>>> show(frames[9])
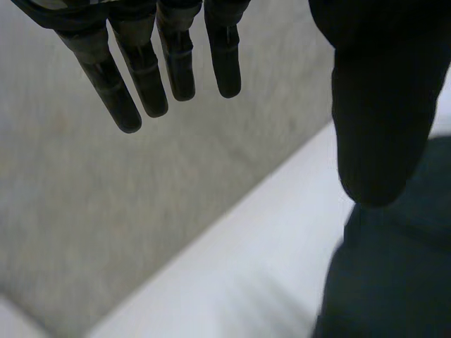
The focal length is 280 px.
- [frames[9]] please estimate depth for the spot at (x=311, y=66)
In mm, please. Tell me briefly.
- Maybe 789 mm.
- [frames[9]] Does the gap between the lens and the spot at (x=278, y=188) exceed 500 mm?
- Yes.
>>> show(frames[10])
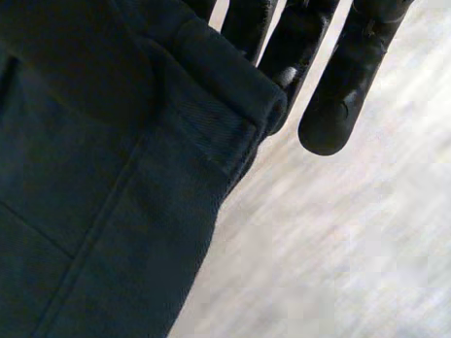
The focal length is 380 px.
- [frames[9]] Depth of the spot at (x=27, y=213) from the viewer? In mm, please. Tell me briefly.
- 584 mm.
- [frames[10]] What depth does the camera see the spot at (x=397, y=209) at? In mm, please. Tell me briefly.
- Close to 582 mm.
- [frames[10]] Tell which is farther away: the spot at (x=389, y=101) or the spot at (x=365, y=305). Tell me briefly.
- That would be the spot at (x=389, y=101).
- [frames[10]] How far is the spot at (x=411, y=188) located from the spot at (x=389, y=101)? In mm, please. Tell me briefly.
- Looks like 168 mm.
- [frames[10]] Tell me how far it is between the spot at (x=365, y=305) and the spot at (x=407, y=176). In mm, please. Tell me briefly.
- 213 mm or so.
